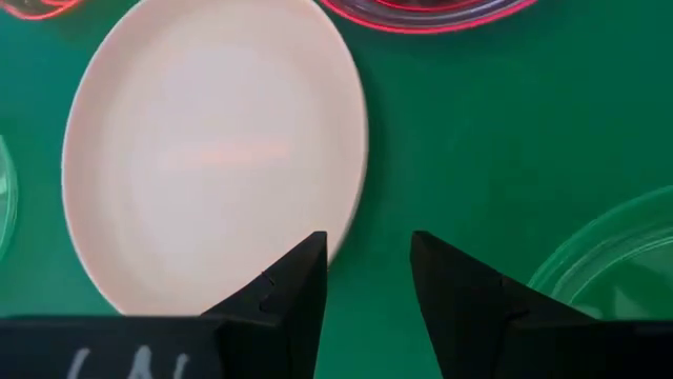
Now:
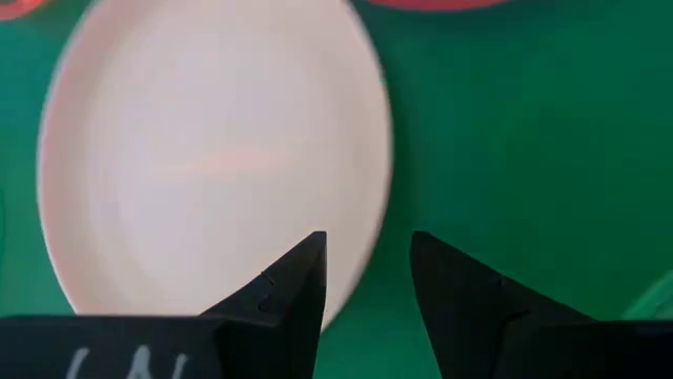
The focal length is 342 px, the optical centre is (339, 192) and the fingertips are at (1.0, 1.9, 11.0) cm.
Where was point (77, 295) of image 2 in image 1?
[105, 285]
